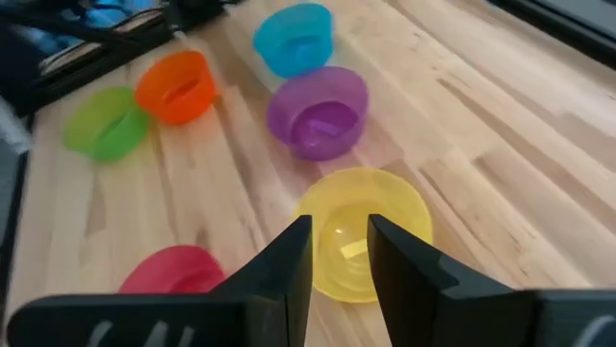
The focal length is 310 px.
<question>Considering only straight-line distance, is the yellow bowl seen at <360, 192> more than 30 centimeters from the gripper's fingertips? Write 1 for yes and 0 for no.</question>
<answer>0</answer>
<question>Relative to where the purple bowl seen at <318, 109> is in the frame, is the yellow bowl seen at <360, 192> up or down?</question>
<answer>down</answer>
